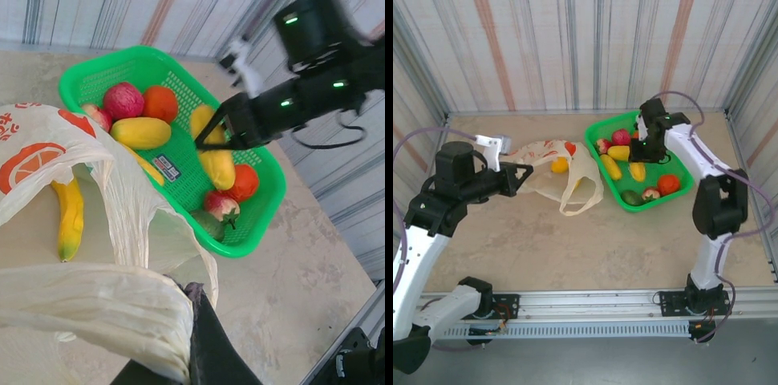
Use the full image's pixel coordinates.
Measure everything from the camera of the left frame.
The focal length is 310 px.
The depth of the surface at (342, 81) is 33.7 cm.
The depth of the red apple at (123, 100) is 51.7 cm.
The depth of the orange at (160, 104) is 55.8 cm.
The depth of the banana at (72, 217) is 39.9 cm.
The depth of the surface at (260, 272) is 56.8 cm.
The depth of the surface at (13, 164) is 24.3 cm.
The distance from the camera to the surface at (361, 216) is 77.8 cm.
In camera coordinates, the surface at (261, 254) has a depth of 59.2 cm.
